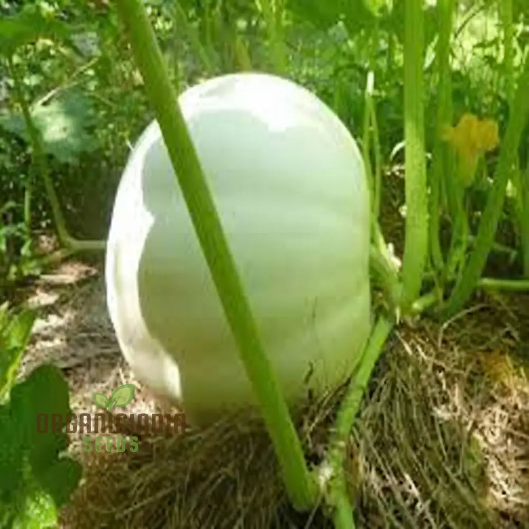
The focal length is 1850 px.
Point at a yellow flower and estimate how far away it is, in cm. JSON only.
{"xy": [471, 143], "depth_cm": 180.7}
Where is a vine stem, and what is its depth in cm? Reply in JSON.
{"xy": [46, 174], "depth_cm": 230.7}
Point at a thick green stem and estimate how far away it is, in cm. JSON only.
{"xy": [385, 275], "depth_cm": 192.6}
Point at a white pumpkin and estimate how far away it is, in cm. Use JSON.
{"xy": [267, 239], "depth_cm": 175.5}
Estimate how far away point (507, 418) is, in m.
1.874
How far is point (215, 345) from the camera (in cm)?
174.9
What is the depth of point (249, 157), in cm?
177.7
